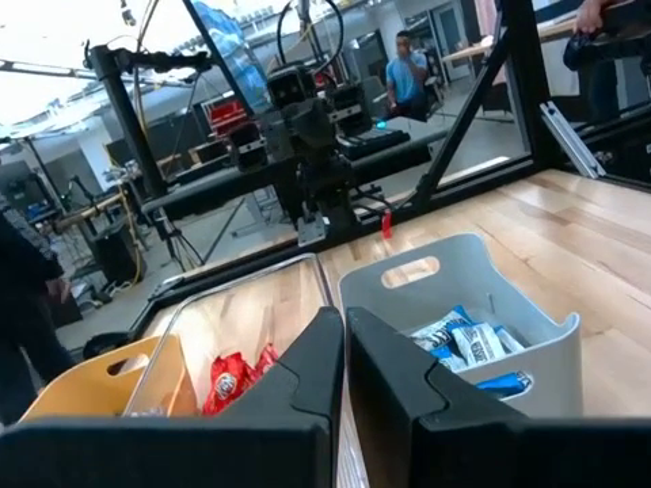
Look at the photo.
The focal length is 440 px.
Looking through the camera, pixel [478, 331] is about 36.1 centimeters away.
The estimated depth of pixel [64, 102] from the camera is 419.6 centimeters.
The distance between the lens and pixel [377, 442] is 7.6 centimeters.
